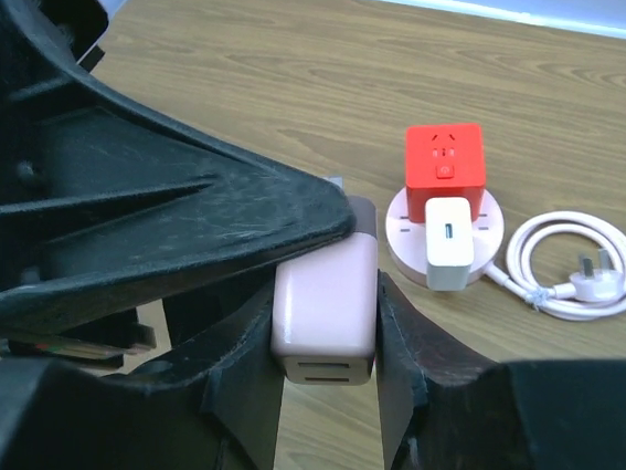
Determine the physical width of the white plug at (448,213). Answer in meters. Roughly 0.03 m
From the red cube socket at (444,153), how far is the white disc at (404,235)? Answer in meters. Roughly 0.08 m
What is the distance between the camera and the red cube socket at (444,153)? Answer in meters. Roughly 0.34 m
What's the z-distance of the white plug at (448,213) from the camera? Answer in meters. Roughly 0.32 m
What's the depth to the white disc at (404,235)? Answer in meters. Roughly 0.38 m
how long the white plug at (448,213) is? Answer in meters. Roughly 0.07 m
